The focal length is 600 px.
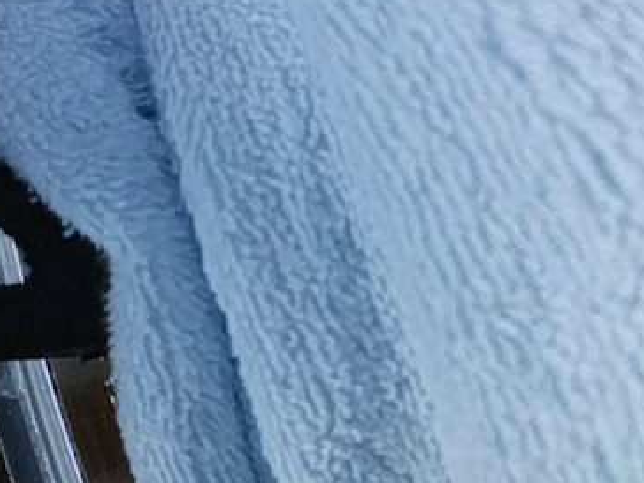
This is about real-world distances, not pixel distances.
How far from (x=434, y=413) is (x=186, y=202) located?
0.140ft

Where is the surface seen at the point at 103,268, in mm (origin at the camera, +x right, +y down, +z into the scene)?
(-32, 4, 85)

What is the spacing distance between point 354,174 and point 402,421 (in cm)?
2.6

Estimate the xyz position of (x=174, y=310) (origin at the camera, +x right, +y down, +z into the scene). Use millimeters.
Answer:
(-20, 9, 78)

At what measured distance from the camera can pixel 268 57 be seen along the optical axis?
0.220ft

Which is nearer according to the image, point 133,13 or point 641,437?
point 641,437

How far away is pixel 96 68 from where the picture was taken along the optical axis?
0.082m

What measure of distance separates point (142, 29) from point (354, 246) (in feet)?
0.158

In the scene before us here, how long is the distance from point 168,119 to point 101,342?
36 mm

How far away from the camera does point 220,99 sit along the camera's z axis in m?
0.072

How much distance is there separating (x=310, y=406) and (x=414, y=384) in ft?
0.046

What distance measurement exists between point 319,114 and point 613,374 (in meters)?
0.039

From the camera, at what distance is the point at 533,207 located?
0.046 meters

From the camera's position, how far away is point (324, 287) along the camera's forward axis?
66 mm

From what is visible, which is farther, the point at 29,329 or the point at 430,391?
the point at 29,329

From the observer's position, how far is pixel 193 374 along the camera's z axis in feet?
0.249

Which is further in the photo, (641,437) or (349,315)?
(349,315)

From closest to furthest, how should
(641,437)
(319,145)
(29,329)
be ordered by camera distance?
(641,437) → (319,145) → (29,329)

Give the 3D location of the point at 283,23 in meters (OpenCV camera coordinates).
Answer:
(-0.004, -0.025, 0.065)

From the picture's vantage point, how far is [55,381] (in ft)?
0.858

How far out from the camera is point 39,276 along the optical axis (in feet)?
0.279

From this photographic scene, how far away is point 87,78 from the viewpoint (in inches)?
3.22

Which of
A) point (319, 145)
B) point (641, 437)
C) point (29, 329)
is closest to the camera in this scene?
point (641, 437)
